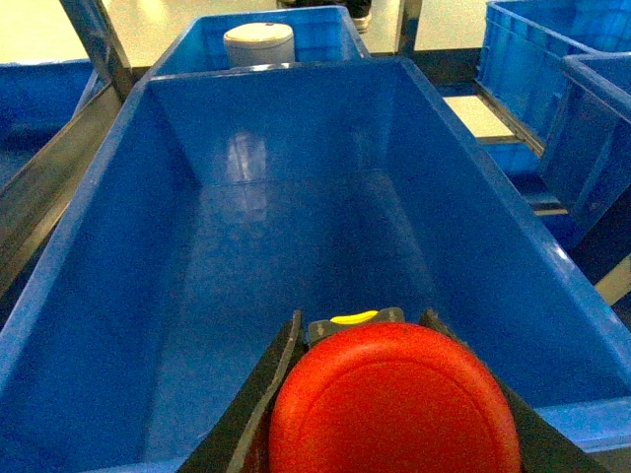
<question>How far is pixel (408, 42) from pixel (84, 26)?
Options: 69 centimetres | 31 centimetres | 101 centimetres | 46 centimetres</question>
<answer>69 centimetres</answer>
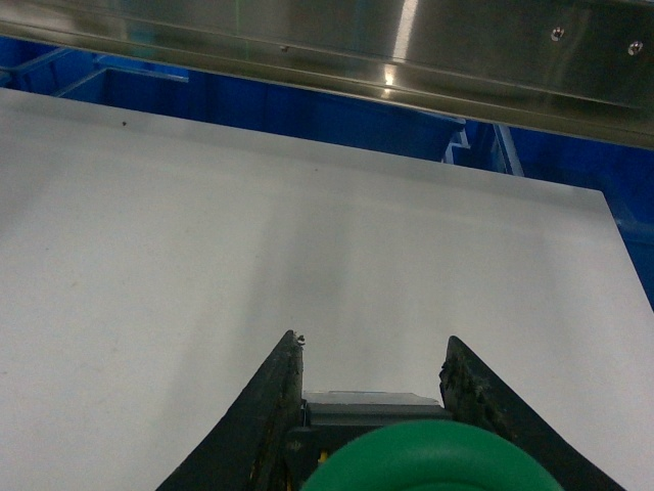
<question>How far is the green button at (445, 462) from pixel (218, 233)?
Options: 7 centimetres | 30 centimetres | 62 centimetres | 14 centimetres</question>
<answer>30 centimetres</answer>
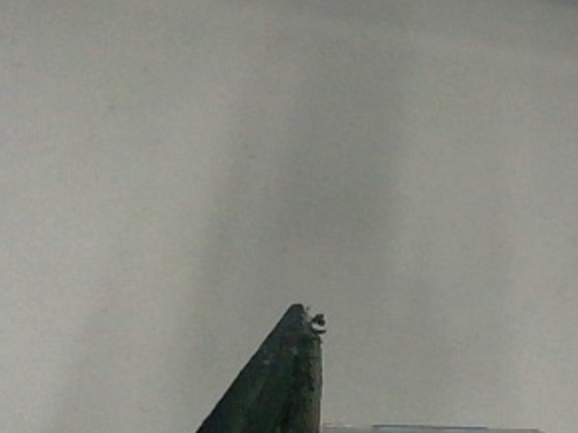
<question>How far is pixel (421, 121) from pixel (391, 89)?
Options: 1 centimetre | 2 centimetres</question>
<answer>2 centimetres</answer>
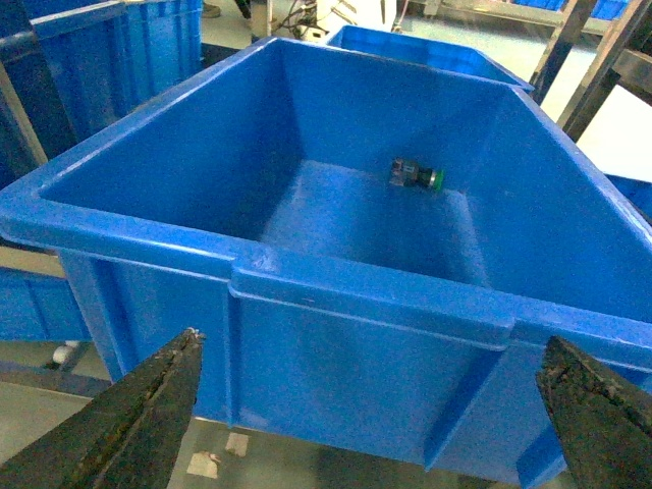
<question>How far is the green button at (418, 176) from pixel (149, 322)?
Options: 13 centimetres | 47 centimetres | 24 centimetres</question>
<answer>47 centimetres</answer>
